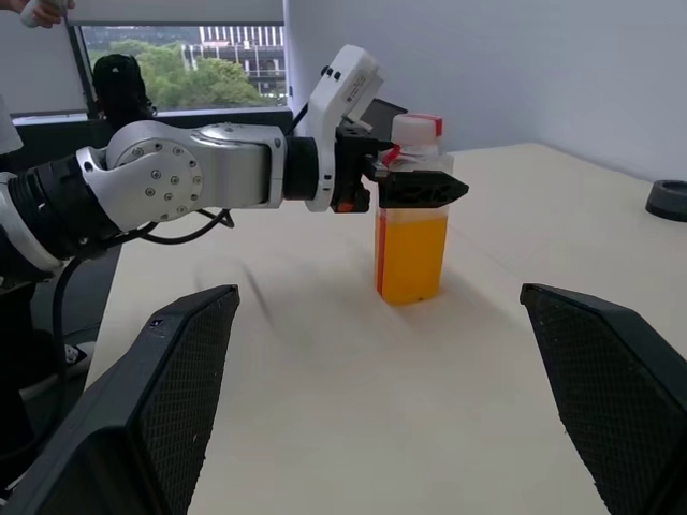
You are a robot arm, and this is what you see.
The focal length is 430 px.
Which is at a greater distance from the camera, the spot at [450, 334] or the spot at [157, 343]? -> the spot at [450, 334]
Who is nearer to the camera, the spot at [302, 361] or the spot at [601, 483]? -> the spot at [601, 483]
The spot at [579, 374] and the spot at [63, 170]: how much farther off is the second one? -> around 185 millimeters
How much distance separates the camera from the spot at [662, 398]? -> around 61 millimeters
